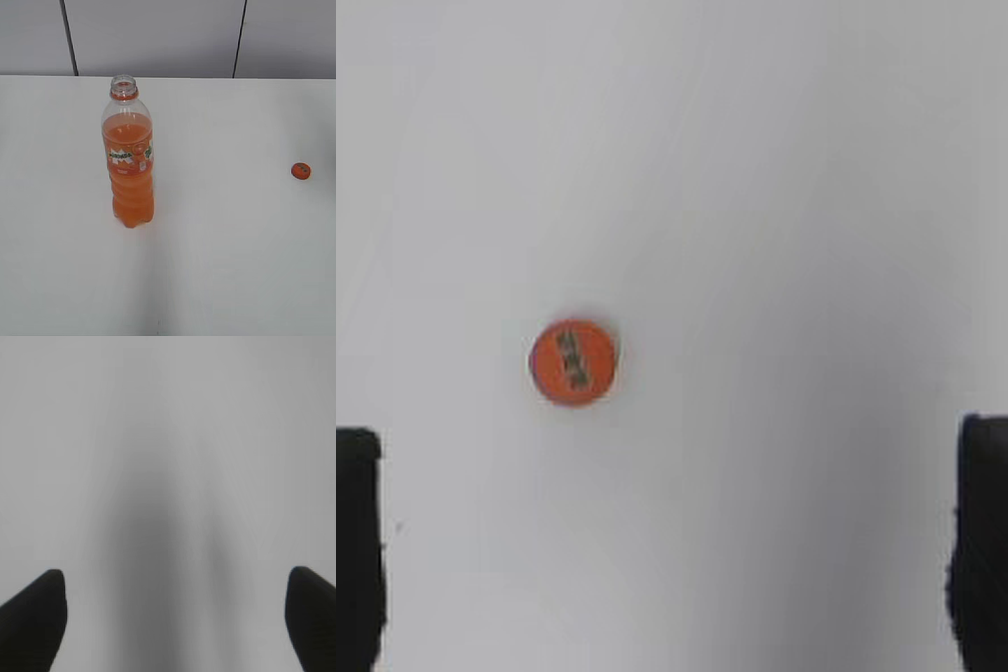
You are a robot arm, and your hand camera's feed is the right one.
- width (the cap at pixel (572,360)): 1.2 inches
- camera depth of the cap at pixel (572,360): 14.7 inches
